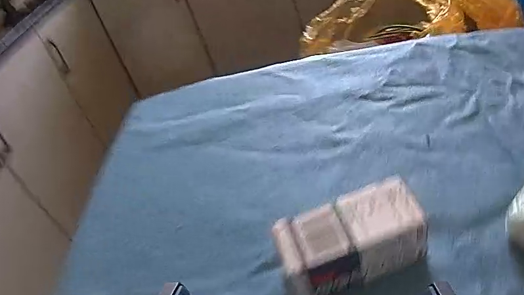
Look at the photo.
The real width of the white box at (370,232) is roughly 4.8 cm.
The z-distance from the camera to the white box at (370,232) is 20.1 cm.
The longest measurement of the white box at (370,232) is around 7.7 cm.
